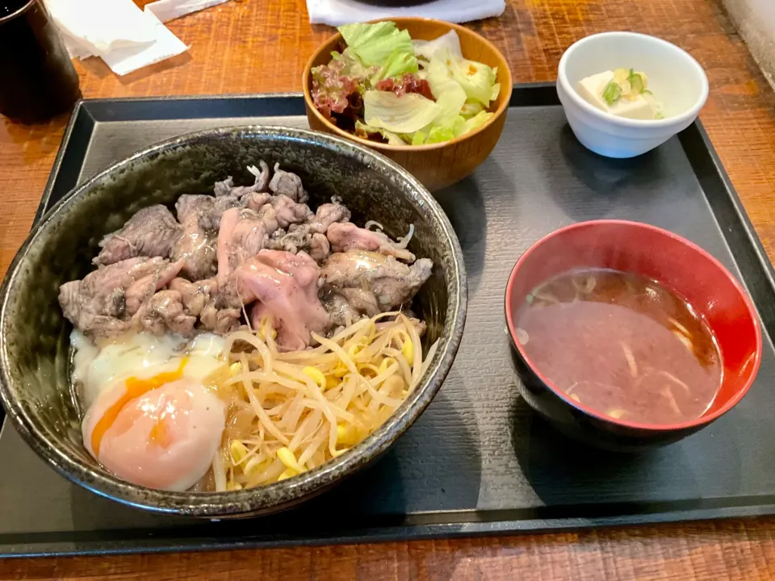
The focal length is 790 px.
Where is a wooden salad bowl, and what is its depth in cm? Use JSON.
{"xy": [431, 155], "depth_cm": 39.4}
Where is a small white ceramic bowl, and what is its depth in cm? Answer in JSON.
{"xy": [662, 82], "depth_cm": 47.4}
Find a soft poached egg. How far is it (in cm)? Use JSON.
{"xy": [151, 407], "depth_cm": 32.1}
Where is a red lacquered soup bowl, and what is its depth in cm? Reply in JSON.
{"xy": [653, 266], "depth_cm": 36.6}
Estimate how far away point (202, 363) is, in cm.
33.8
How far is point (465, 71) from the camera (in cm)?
44.1
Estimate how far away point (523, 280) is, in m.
0.353
